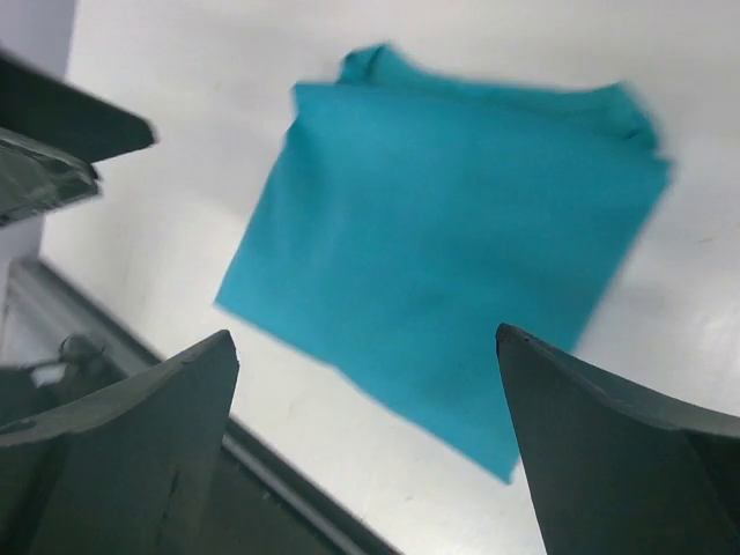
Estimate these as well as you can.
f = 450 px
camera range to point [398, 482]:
311 millimeters.
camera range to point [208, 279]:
411 millimeters.
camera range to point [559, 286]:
233 millimeters.
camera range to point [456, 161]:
259 millimeters.
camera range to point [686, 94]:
221 millimeters.
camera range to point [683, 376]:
222 millimeters.
